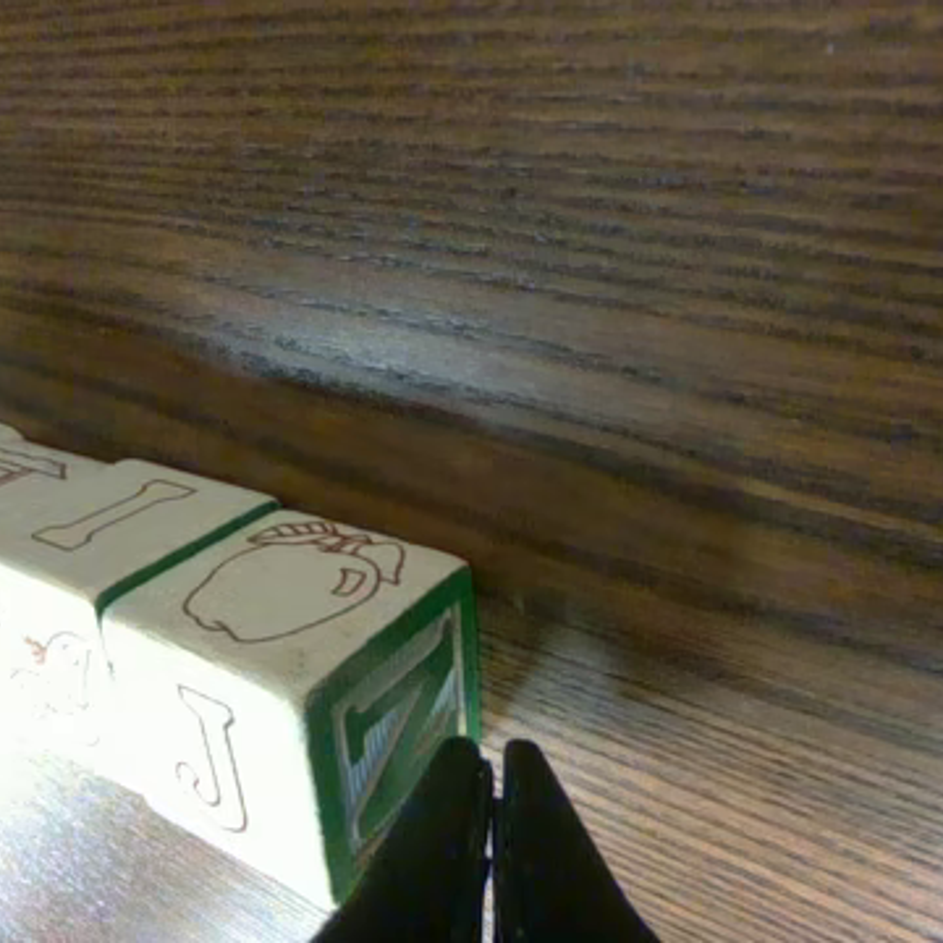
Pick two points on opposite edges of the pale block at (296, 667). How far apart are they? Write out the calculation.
Physical size ≈ 4.1 cm
Opposite edges: (172, 818), (401, 542)
Size in the image = √((401 - 172)² + (818 - 542)²) = 359 px
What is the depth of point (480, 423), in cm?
9.4
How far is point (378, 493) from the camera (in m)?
0.106
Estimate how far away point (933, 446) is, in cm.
7.0
